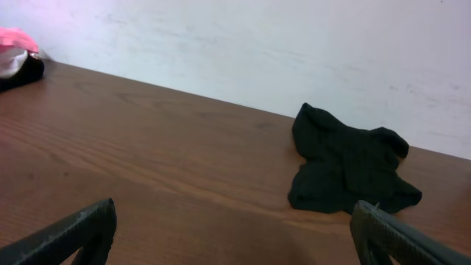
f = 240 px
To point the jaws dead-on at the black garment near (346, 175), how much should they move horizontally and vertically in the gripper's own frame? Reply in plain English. Go 18 centimeters right and 15 centimeters down.
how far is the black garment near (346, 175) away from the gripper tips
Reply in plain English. That's about 35 centimeters.
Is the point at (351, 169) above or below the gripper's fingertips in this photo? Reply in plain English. In the photo, the point at (351, 169) is above the gripper's fingertips.
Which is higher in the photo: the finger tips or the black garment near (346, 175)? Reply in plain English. In the photo, the black garment near (346, 175) appears higher than the finger tips.
